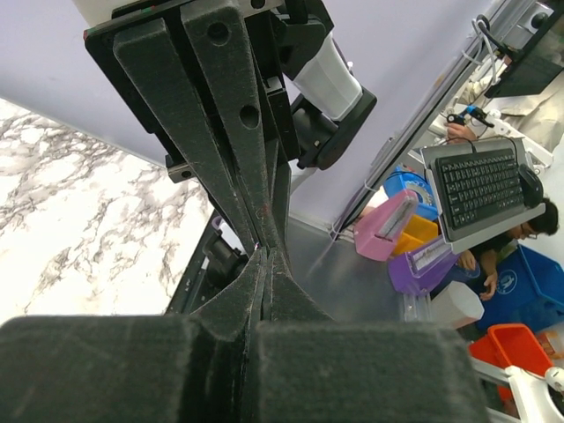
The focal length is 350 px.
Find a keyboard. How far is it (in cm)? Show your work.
Pixel: (479, 185)
Edges: (474, 153), (485, 217)
Apparent span = sqrt((485 - 474)^2 + (217 - 153)^2) = 65 px
True span ≈ 12.7 cm
Depth = focal length * true span / apparent span = 350 * 12.7 / 65 = 68.4 cm
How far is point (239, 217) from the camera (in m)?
0.152
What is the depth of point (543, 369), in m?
1.597
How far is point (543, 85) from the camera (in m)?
0.615
